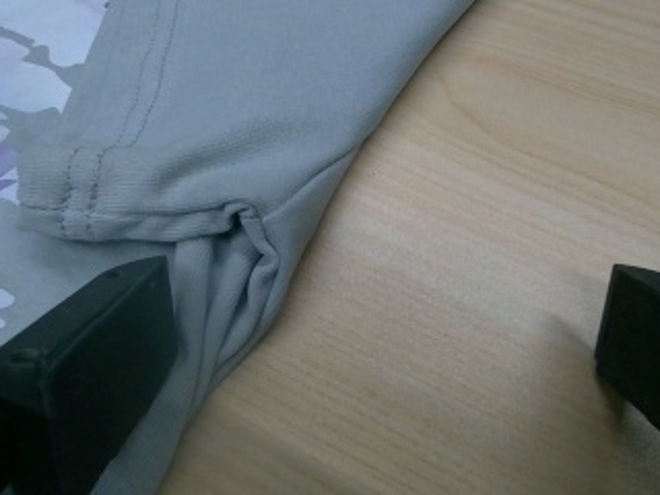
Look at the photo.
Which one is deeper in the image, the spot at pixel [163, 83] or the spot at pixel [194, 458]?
the spot at pixel [163, 83]
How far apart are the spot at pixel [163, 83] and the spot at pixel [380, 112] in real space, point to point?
about 5.5 centimetres
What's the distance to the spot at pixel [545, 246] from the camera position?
about 10.8 centimetres
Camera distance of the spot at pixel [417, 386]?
about 9.4 centimetres
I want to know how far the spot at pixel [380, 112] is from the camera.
about 11.2 centimetres
